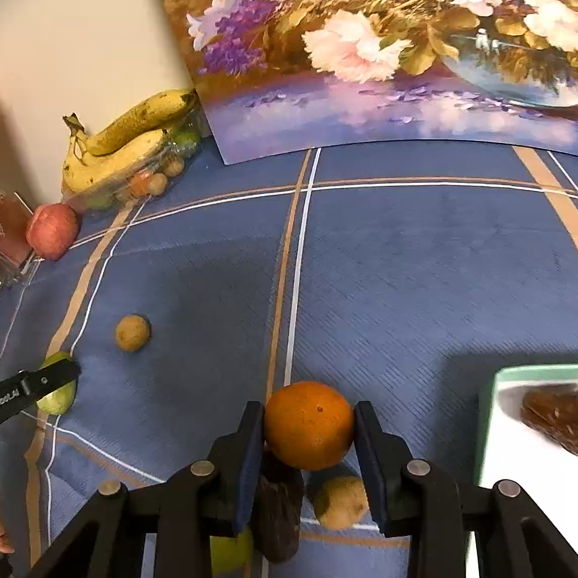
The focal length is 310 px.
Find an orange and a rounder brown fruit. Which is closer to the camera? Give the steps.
Orange: pixel (308, 420), depth ≈ 10.8 cm
Rounder brown fruit: pixel (131, 333), depth ≈ 19.0 cm
Compare the depths: 10.8 < 19.0
Closer to the camera: orange
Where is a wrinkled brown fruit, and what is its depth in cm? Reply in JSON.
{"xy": [566, 415], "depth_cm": 9.7}
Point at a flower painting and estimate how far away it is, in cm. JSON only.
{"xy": [291, 66], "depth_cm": 19.5}
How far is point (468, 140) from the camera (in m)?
0.221
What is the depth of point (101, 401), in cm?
19.0
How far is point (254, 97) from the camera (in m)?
0.222
